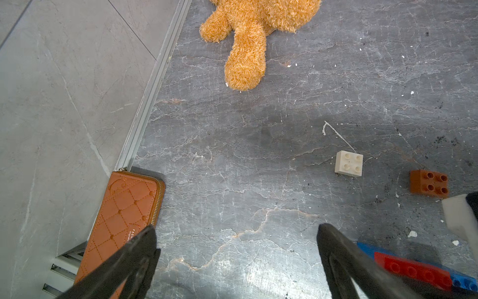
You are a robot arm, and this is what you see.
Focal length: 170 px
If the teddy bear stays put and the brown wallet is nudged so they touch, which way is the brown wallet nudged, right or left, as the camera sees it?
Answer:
right
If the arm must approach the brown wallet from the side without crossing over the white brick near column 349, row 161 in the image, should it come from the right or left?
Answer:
left
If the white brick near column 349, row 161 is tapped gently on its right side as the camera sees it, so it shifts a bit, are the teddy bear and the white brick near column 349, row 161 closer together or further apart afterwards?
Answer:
closer together
